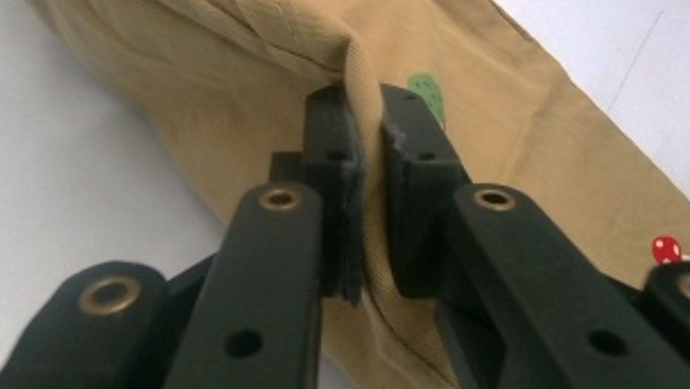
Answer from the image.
(1) From where this photo was taken, how far away is point (401, 46)?
Options: 0.420 m | 0.245 m | 0.719 m | 0.143 m
Solution: 0.245 m
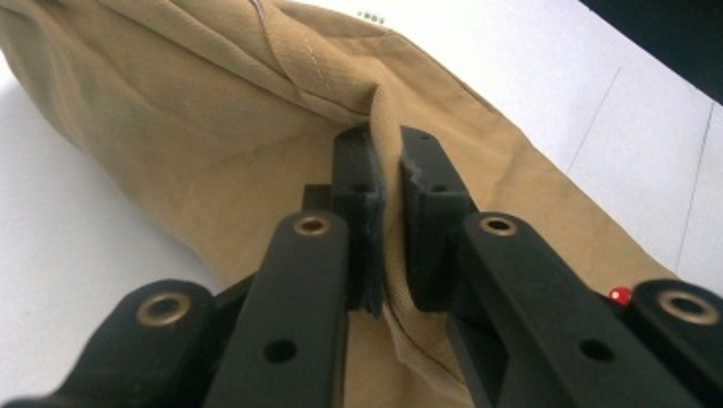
(2) From where this photo was taken, how far away is point (448, 252)?
Options: 0.043 m | 0.090 m | 0.394 m | 0.188 m
Solution: 0.090 m
